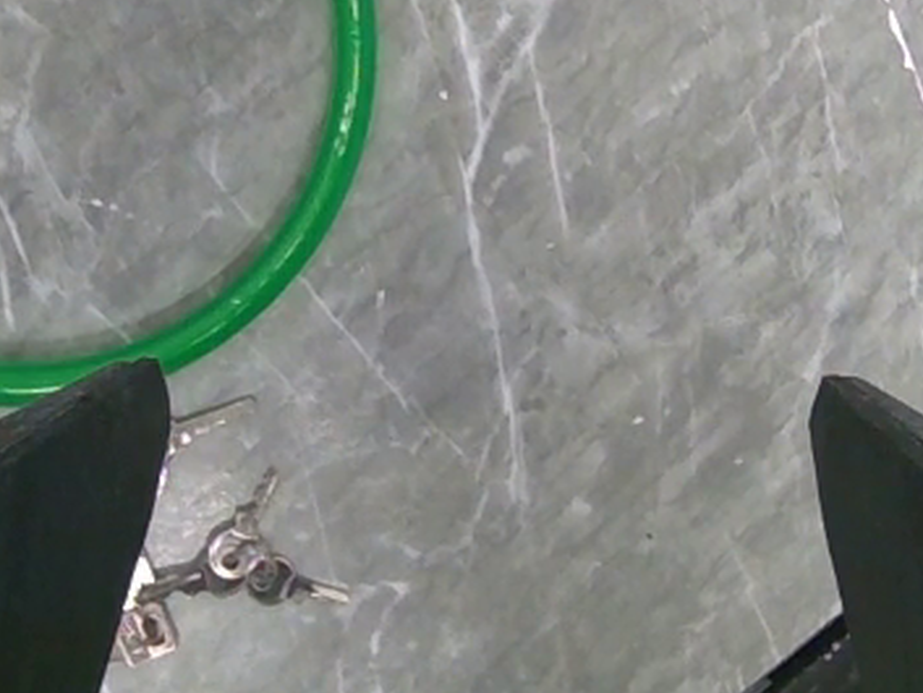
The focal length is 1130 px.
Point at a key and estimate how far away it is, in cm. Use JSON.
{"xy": [278, 584], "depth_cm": 33.6}
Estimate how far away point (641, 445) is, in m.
0.380
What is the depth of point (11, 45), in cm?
28.8
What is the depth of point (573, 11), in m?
0.346
